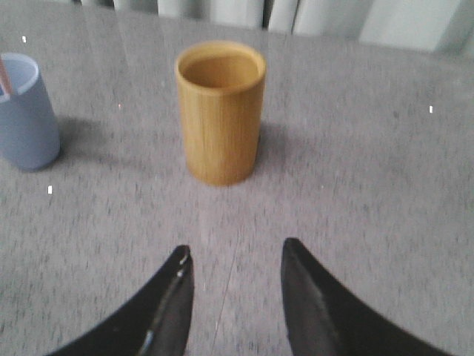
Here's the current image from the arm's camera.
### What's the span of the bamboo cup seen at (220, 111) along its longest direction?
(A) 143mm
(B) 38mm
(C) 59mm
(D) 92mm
A

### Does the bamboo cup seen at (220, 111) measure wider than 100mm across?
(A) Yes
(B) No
B

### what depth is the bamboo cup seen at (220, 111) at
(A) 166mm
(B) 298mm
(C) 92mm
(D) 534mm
B

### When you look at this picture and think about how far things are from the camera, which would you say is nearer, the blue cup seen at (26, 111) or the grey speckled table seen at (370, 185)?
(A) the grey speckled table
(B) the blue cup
B

